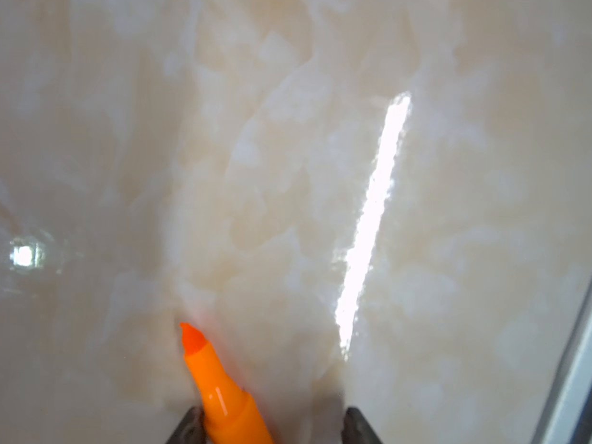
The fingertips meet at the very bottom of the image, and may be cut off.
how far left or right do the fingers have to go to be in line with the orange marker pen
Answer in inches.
0.4 in left
